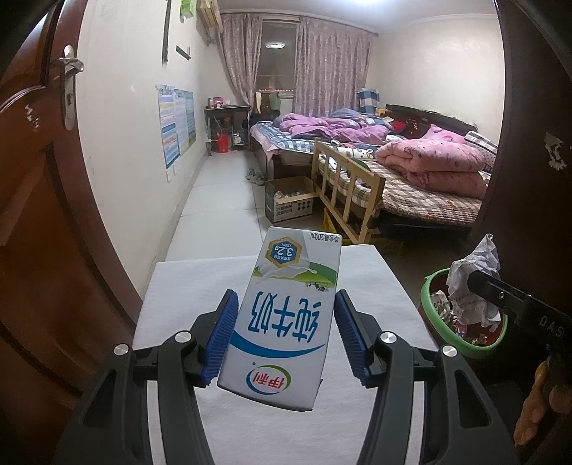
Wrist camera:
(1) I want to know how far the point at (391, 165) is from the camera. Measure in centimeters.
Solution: The depth is 130.6 cm.
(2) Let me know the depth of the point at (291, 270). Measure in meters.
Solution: 0.127 m, roughly.
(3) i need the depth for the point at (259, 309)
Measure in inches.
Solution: That's 4.5 in.
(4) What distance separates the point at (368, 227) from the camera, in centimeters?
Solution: Estimated at 80.7 cm.
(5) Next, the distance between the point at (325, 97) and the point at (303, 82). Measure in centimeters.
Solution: 44.5 cm
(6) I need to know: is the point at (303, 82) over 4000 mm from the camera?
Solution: No.
